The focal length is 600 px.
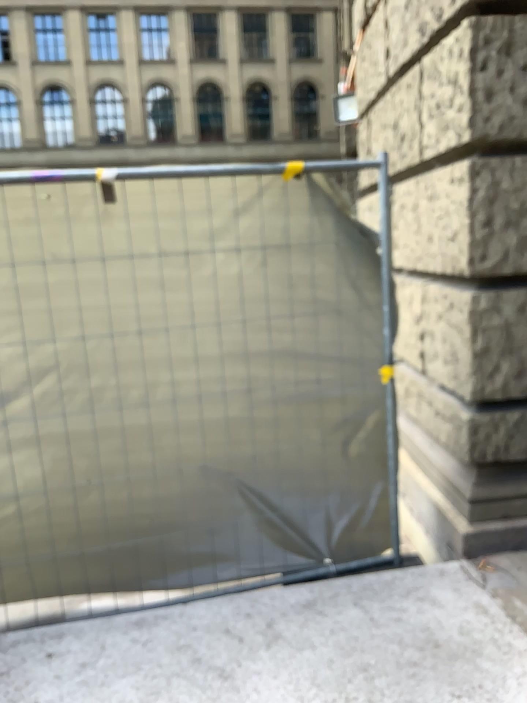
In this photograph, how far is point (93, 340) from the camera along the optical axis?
264cm

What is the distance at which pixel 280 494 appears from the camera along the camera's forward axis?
115 inches

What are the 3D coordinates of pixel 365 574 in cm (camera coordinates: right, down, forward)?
(42, 93, 248)

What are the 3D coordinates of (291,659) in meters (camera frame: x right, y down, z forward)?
(0.09, 1.03, 1.99)

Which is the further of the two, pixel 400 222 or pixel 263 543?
pixel 400 222

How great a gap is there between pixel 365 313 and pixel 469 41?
3.70 ft

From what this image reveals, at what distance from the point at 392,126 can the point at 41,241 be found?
6.30 ft

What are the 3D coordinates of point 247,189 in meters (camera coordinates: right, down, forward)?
(-0.07, -0.65, 2.43)

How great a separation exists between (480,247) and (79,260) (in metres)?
1.62

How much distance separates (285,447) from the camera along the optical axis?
290cm

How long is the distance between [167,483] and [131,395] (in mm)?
477

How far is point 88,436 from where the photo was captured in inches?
110

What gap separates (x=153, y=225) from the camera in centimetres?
245

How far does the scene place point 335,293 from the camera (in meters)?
2.64

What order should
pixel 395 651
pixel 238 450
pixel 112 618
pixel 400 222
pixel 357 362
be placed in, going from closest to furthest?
pixel 395 651, pixel 112 618, pixel 357 362, pixel 238 450, pixel 400 222

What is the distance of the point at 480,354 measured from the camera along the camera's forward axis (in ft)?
7.89

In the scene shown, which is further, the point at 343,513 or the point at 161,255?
the point at 343,513

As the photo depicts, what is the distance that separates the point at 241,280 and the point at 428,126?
1055 millimetres

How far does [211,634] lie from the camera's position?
2.14 meters

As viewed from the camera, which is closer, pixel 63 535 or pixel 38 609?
pixel 38 609

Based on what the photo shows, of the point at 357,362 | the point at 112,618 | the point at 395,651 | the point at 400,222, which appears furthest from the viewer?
the point at 400,222

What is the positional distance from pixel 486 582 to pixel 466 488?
1.24 feet

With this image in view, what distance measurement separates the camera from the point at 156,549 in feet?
9.46
